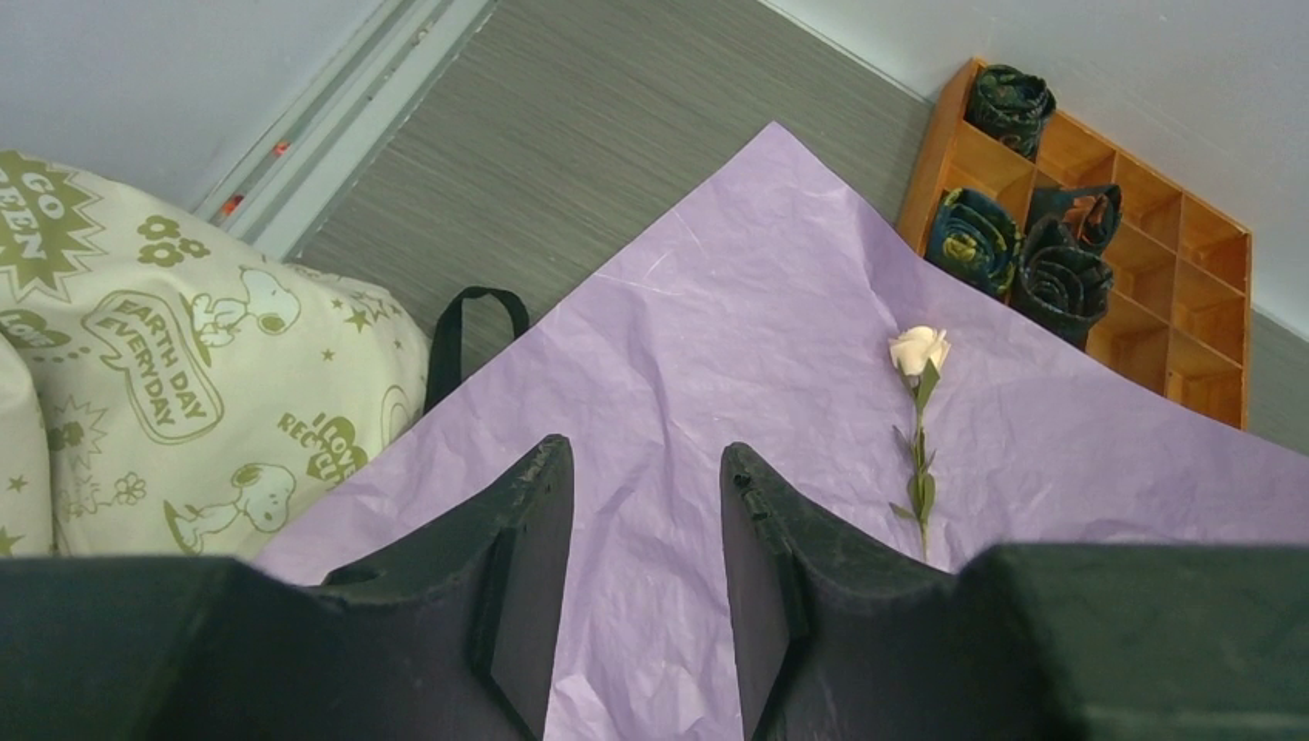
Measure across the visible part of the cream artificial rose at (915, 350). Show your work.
True size ≈ 4.3 cm
Opposite edges: (891, 356), (948, 344)
Size in the image = √((948 - 891)² + (356 - 344)²) = 58 px
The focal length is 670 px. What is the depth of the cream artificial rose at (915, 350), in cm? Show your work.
Depth = focal length · true size / size in the image = 670 · 4.3 / 58 = 49.7 cm
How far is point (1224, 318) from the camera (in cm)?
63.3
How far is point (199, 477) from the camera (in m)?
0.299
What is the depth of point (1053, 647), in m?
0.031
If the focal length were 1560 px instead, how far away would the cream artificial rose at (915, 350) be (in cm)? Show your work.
Depth = focal length · true size / size in the image = 1560 · 4.3 / 58 = 115.7 cm
